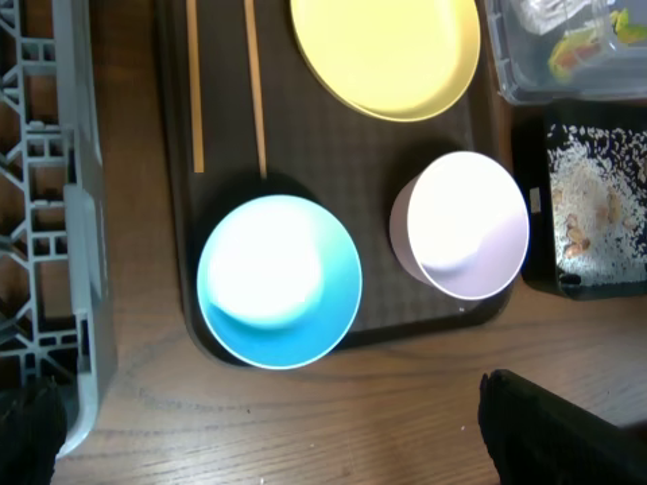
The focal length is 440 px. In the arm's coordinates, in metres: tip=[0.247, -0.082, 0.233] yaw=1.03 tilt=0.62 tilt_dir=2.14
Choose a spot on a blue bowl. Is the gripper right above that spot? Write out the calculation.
Blue bowl: pixel (283, 344)
Going straight down, the gripper lands at: (165, 315)
Error right in the image ~ 0.084 m
Error up in the image ~ -0.021 m
Image right, in the arm's axes = (cos(yaw), sin(yaw)) = (cos(1.03), sin(1.03)) = (0.515, 0.857)
Image up, in the arm's axes = (-sin(yaw), cos(yaw)) = (-0.857, 0.515)
Move = error right * image right + error up * image up = 0.084 * (0.515, 0.857) + (-0.021) * (-0.857, 0.515) = (0.061, 0.061) m
Goal = tip + move = (0.247, -0.082) + (0.061, 0.061) = (0.308, -0.021) m
Distance to move = sqrt(0.061**2 + 0.061**2) = 0.086 m
Lined up (within 0.02 m)? 0.086 >= 0.02, so no
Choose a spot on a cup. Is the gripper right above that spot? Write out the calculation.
Cup: pixel (460, 213)
Going straight down, the gripper lands at: (165, 315)
Error right in the image ~ 0.250 m
Error up in the image ~ 0.086 m
Image right, in the arm's axes = (cos(yaw), sin(yaw)) = (cos(1.03), sin(1.03)) = (0.515, 0.857)
Image up, in the arm's axes = (-sin(yaw), cos(yaw)) = (-0.857, 0.515)
Move = error right * image right + error up * image up = 0.250 * (0.515, 0.857) + 0.086 * (-0.857, 0.515) = (0.055, 0.259) m
Goal = tip + move = (0.247, -0.082) + (0.055, 0.259) = (0.302, 0.177) m
Distance to move = sqrt(0.055**2 + 0.259**2) = 0.265 m
Lined up (within 0.02 m)? 0.265 >= 0.02, so no
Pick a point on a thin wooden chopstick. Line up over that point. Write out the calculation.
Thin wooden chopstick: pixel (254, 68)
Going straight down, the gripper lands at: (165, 315)
Error right in the image ~ 0.064 m
Error up in the image ~ 0.197 m
Image right, in the arm's axes = (cos(yaw), sin(yaw)) = (cos(1.03), sin(1.03)) = (0.515, 0.857)
Image up, in the arm's axes = (-sin(yaw), cos(yaw)) = (-0.857, 0.515)
Move = error right * image right + error up * image up = 0.064 * (0.515, 0.857) + 0.197 * (-0.857, 0.515) = (-0.136, 0.156) m
Goal = tip + move = (0.247, -0.082) + (-0.136, 0.156) = (0.111, 0.074) m
Distance to move = sqrt((-0.136)**2 + 0.156**2) = 0.207 m
Lined up already (within 0.02 m)? 0.207 >= 0.02, so no
